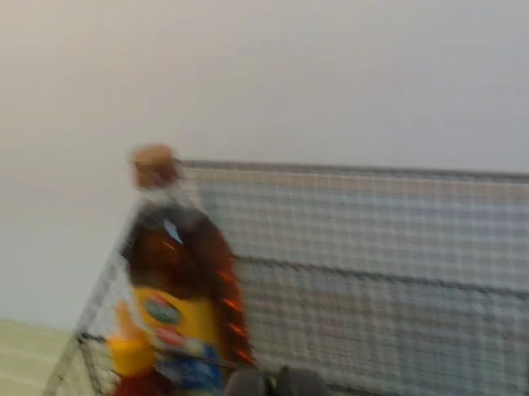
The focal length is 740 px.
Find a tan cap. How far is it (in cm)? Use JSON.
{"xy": [155, 164], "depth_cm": 50.5}
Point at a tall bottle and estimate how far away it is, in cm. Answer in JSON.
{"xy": [178, 249], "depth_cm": 52.3}
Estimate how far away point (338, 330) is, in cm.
72.1
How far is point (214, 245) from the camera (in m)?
0.535
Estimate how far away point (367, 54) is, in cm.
57.9
